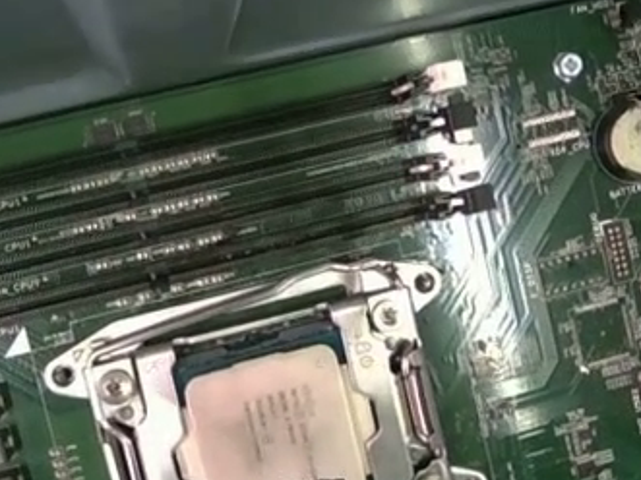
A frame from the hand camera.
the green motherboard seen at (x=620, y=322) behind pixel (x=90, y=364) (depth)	2.9 cm
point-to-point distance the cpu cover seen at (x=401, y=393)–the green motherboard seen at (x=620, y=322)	6.5 cm
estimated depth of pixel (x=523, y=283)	20.8 cm
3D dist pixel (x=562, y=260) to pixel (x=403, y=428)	6.2 cm
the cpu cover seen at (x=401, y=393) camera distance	19.7 cm
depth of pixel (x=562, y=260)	21.0 cm
